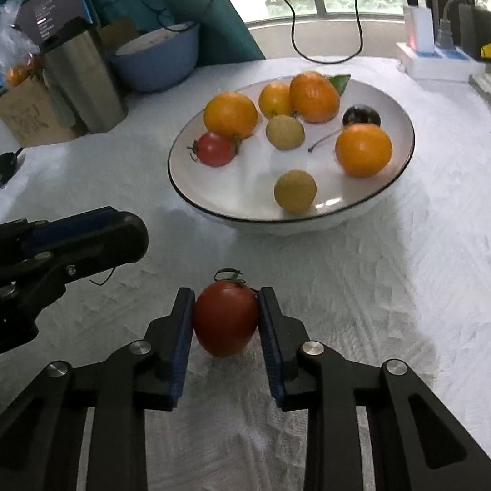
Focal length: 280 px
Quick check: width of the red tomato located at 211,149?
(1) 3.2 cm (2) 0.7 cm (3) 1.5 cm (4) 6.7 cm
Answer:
1
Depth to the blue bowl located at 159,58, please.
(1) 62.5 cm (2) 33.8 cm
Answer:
2
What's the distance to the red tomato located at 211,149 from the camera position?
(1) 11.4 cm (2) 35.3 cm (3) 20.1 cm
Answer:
3
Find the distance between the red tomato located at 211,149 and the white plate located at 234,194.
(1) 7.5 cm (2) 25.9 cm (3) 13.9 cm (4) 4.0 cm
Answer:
4
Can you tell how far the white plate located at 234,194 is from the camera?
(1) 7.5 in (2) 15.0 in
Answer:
1
